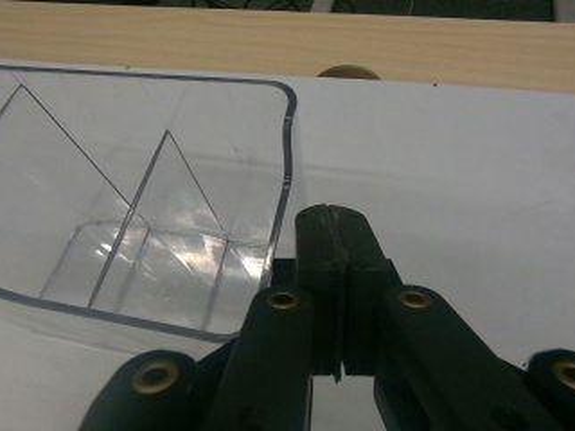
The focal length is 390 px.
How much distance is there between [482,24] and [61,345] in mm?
333

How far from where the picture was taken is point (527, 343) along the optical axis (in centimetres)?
15.3

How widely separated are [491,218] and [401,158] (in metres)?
0.052

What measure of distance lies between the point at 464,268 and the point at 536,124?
0.095m

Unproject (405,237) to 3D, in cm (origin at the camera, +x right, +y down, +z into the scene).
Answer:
(5.5, 1.0, 18.1)

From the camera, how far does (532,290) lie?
0.535ft

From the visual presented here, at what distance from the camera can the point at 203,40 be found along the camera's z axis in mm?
309

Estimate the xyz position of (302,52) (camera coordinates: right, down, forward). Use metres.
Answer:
(0.011, -0.121, 0.290)

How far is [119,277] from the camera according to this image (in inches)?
7.40

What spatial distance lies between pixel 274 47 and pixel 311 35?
31 mm

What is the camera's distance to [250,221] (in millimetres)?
194

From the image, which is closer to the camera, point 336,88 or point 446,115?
point 446,115

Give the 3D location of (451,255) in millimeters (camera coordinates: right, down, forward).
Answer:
(74, 18, 174)

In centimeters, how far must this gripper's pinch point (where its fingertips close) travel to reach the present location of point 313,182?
9.3

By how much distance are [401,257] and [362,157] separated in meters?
0.060

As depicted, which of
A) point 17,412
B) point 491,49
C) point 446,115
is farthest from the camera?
point 491,49

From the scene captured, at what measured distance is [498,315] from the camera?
0.160 m

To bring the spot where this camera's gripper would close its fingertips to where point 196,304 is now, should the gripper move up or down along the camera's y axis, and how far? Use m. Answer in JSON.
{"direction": "down", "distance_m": 0.034}

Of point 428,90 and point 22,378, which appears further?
point 428,90

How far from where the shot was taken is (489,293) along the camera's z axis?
0.165 meters

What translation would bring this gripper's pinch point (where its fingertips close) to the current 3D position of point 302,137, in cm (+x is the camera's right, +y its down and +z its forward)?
(-0.2, -5.0, 10.6)

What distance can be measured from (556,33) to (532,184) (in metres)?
0.157

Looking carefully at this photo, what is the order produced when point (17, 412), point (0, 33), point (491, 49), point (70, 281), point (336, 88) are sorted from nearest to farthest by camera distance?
point (17, 412) < point (70, 281) < point (336, 88) < point (491, 49) < point (0, 33)

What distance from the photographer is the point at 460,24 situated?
0.286 metres

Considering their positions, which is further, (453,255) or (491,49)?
(491,49)

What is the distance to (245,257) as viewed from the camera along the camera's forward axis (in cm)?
18.6

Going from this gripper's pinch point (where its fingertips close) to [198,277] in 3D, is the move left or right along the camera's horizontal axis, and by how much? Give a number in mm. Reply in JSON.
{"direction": "left", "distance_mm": 52}
